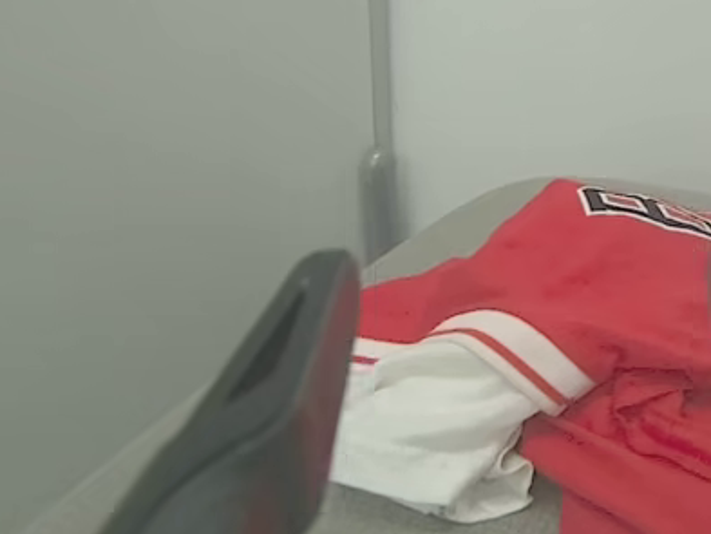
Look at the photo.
What's the depth of the garment at 666,511 in this frame?
(A) 486 mm
(B) 886 mm
(C) 1614 mm
(D) 267 mm
D
Which is nearest the camera out of the spot at pixel 682,333 and the spot at pixel 297,353?
(A) the spot at pixel 297,353
(B) the spot at pixel 682,333
A
So which is further, the spot at pixel 313,348 or the spot at pixel 380,209?
(A) the spot at pixel 380,209
(B) the spot at pixel 313,348
A
